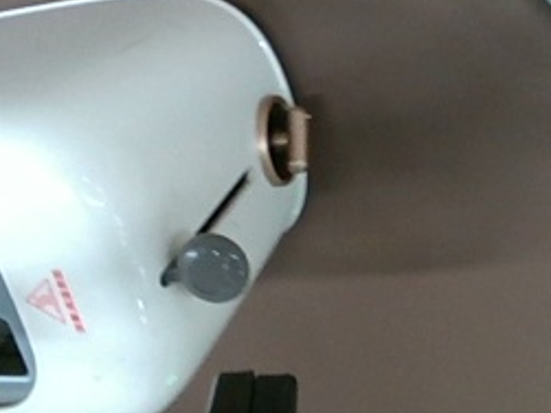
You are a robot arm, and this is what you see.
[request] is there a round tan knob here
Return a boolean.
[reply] true
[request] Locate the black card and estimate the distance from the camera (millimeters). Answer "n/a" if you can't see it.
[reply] n/a
